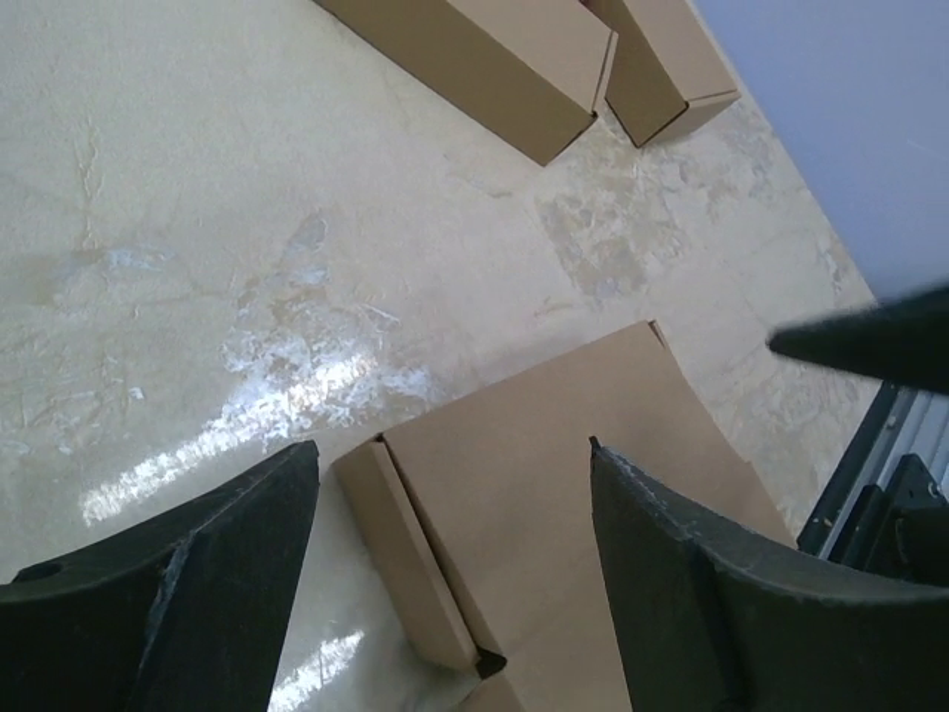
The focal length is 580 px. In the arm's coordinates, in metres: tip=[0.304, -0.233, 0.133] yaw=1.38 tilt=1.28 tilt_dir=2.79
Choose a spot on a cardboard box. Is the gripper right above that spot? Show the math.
Cardboard box: at (469, 496)
Spot straight below the gripper: (322, 515)
Error right in the image ~ 0.043 m
Error up in the image ~ 0.004 m
Image right, in the arm's axes = (cos(yaw), sin(yaw)) = (cos(1.38), sin(1.38)) = (0.190, 0.982)
Image up, in the arm's axes = (-sin(yaw), cos(yaw)) = (-0.982, 0.190)
Move = error right * image right + error up * image up = 0.043 * (0.190, 0.982) + 0.004 * (-0.982, 0.190) = (0.004, 0.043) m
Goal = tip + move = (0.304, -0.233) + (0.004, 0.043) = (0.308, -0.190) m
Length of the move = sqrt(0.004**2 + 0.043**2) = 0.043 m
Lined up (within 0.02 m)? 0.043 >= 0.02, so no
